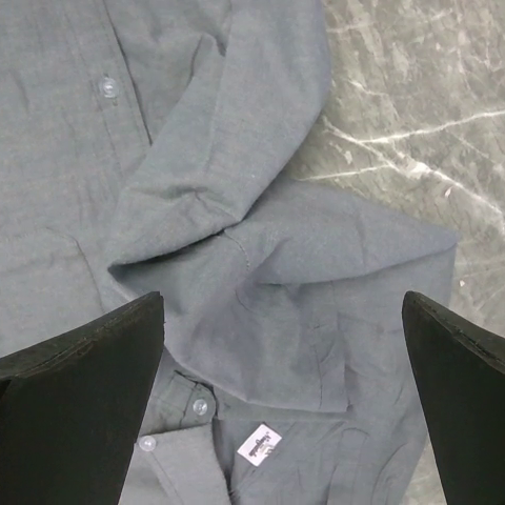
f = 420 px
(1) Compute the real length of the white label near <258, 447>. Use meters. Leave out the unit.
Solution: 0.033
